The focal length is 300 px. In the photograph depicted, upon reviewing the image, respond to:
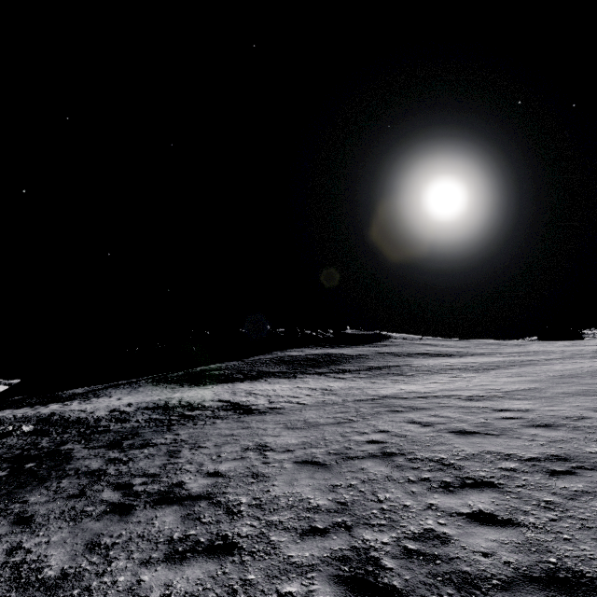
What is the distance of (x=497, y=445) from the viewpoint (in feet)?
21.1

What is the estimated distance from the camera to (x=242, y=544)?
4230 millimetres

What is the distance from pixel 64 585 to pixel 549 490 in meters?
6.97

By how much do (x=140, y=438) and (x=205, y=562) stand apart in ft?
37.4

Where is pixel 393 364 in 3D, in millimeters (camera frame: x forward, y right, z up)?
(37469, 11885, -8255)

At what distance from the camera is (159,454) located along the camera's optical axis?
33.6 ft

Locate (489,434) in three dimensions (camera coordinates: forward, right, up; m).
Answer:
(7.29, 4.66, -3.31)

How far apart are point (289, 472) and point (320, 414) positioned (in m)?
6.65

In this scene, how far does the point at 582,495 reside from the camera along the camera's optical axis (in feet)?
13.6

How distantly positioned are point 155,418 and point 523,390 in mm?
19682

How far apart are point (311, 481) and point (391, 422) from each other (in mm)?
4869

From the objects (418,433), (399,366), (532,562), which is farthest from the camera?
(399,366)

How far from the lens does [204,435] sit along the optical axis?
12031 millimetres

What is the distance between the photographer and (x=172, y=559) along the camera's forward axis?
419 centimetres

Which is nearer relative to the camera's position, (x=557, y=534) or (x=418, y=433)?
(x=557, y=534)

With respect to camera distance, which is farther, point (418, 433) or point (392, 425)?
point (392, 425)

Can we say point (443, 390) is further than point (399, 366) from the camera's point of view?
No

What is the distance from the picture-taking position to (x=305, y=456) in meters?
7.54

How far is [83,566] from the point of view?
4.41m

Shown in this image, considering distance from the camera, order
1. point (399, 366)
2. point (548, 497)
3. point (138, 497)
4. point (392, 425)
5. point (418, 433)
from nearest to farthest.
point (548, 497)
point (138, 497)
point (418, 433)
point (392, 425)
point (399, 366)

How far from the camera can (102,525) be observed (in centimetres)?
566

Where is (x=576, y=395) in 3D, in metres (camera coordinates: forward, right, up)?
(10.37, 9.67, -3.39)

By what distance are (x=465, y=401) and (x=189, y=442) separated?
35.5 feet
